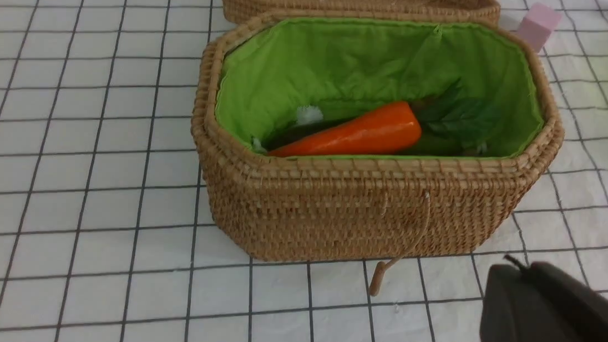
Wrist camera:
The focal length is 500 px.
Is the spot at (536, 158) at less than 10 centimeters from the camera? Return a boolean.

False

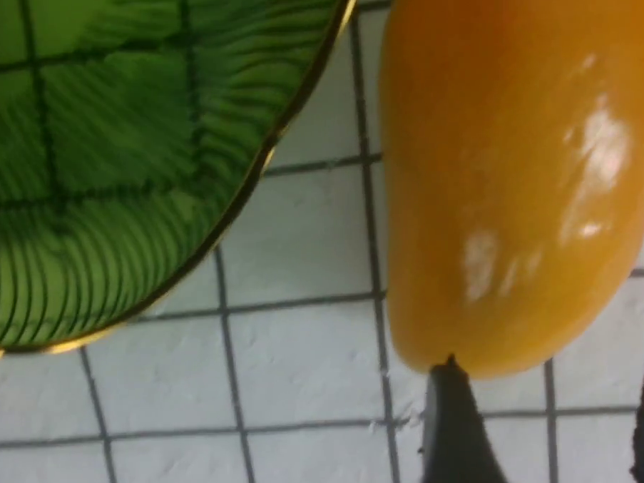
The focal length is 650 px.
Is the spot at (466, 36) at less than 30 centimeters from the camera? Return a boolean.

True

